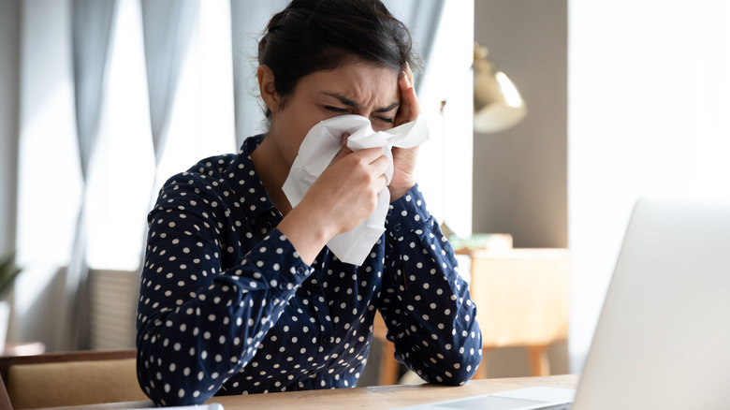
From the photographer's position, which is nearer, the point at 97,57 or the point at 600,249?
the point at 600,249

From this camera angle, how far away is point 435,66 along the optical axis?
314cm

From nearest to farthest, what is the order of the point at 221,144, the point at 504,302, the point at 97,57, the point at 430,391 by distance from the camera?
the point at 430,391
the point at 504,302
the point at 221,144
the point at 97,57

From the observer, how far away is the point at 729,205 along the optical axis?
0.60m

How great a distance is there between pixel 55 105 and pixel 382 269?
384cm

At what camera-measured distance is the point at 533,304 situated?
258 centimetres

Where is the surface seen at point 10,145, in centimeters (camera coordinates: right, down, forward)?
(-216, -36, 438)

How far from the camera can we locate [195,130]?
3807 millimetres

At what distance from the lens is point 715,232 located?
0.59m

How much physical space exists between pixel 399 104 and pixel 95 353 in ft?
2.41

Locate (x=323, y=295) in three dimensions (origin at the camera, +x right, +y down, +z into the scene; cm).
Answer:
(-7, 15, 115)

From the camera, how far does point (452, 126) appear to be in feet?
11.3

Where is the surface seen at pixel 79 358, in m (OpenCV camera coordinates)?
(-0.53, 0.28, 1.33)

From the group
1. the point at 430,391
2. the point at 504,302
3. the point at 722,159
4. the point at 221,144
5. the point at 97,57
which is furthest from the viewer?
the point at 97,57

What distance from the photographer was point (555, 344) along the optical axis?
9.04 feet

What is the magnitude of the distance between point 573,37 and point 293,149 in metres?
1.87

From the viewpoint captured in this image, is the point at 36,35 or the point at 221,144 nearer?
the point at 221,144

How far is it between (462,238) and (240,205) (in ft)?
5.51

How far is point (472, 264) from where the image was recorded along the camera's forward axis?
2498 millimetres

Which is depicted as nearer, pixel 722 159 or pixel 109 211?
pixel 722 159

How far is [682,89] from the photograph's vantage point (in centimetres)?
223

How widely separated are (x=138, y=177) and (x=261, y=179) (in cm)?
316

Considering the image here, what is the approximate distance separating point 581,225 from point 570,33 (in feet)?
2.40
